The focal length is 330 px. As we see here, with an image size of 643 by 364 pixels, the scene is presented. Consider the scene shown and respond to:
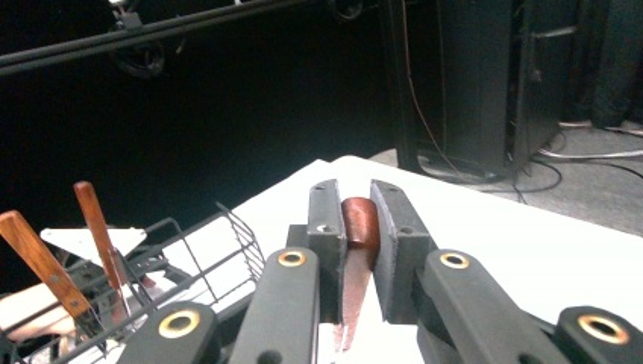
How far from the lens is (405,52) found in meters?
1.496

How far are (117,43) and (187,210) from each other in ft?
1.778

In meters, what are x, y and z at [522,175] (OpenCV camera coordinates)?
(1.057, -0.034, 1.720)

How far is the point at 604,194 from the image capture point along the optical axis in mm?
1471

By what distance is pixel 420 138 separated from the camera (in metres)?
1.704

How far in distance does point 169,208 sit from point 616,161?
2087 millimetres

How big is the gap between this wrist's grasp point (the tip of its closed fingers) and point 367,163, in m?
0.602

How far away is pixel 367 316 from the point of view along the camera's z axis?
356mm

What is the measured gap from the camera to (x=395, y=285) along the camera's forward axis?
80 millimetres

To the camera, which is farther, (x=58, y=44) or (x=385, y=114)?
(x=385, y=114)

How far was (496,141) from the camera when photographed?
151.2 cm

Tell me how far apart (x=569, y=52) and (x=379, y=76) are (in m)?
1.045

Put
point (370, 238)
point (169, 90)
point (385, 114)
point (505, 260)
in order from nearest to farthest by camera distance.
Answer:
point (370, 238) → point (505, 260) → point (169, 90) → point (385, 114)

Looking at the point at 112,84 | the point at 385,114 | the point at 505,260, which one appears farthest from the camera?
the point at 385,114

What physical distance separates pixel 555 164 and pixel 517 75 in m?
0.662

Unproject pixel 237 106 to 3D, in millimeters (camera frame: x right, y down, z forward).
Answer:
(-290, -260, 1144)

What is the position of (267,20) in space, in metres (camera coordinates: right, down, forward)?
(-0.183, -0.556, 1.132)

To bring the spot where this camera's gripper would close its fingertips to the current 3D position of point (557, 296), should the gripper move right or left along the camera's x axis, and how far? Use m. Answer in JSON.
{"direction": "right", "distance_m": 0.228}

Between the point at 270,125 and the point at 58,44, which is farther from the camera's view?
the point at 270,125

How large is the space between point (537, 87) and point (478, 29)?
43.1cm

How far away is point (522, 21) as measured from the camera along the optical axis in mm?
1268

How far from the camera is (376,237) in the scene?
0.092 metres

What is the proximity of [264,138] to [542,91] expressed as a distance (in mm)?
1327

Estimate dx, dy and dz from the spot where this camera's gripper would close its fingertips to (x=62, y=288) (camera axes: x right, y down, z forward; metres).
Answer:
(-0.229, 0.085, 0.167)

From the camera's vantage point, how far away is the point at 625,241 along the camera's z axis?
37.7 centimetres

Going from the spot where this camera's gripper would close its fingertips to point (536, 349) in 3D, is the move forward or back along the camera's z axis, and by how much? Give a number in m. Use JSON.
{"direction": "back", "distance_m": 0.065}

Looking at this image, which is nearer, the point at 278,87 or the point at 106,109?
the point at 106,109
